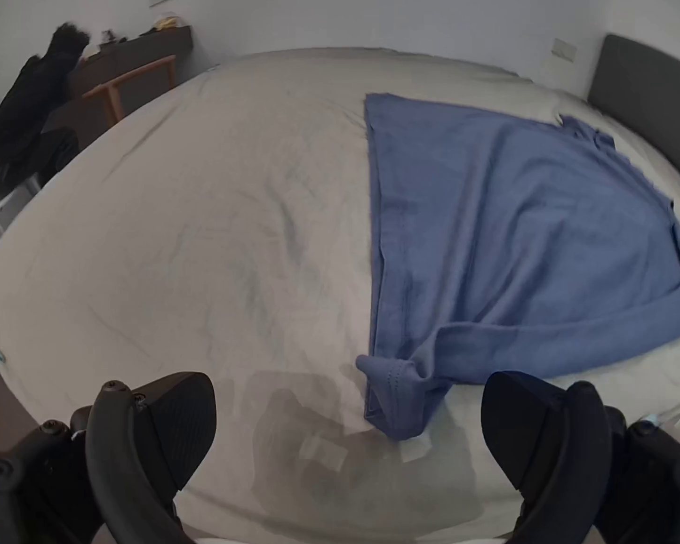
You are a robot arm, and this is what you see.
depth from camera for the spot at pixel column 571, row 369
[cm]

12.1

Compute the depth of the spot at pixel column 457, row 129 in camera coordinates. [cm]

32.4

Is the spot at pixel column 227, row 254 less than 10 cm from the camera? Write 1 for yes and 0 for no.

0

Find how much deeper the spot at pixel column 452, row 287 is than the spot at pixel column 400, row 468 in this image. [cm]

5.3

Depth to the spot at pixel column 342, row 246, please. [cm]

19.8

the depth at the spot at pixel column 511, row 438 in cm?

6.4

